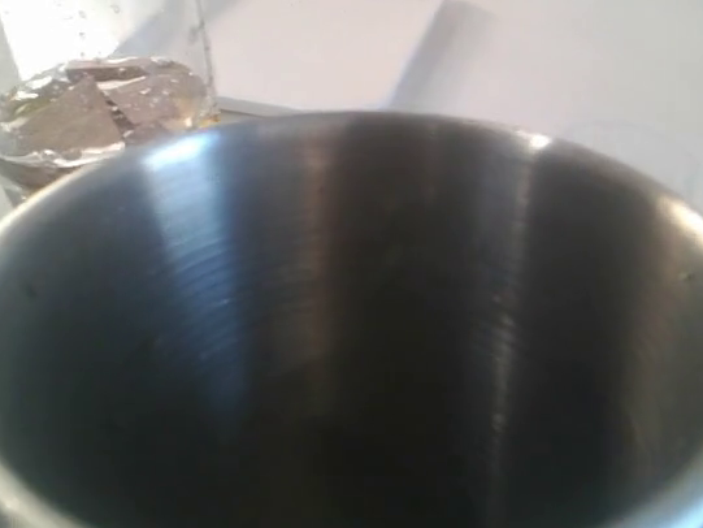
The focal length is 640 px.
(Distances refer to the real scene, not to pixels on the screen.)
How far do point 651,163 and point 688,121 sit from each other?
0.05 m

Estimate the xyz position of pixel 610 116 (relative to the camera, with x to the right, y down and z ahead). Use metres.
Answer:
(0.141, -0.080, 0.348)

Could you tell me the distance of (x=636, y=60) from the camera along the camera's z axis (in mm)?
402

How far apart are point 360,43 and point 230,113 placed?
0.407ft

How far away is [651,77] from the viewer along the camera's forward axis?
0.38 metres

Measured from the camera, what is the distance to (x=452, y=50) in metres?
0.42

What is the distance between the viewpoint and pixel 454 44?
1.402 ft

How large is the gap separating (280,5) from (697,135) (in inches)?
12.31

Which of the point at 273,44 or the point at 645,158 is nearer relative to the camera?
the point at 645,158

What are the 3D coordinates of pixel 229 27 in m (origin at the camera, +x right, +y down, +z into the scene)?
(-0.089, -0.172, 0.456)

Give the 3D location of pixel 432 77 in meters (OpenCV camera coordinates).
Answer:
(0.050, -0.115, 0.389)

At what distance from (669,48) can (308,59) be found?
0.769ft

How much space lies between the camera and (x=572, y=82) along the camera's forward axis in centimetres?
38.0

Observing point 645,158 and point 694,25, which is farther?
point 694,25

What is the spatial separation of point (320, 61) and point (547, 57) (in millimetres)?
147

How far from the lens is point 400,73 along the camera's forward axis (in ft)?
1.26

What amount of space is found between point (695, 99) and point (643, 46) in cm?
7.8

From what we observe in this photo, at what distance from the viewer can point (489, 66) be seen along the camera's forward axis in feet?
1.31

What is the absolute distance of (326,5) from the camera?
48.7 centimetres

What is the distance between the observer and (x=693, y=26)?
0.44 metres
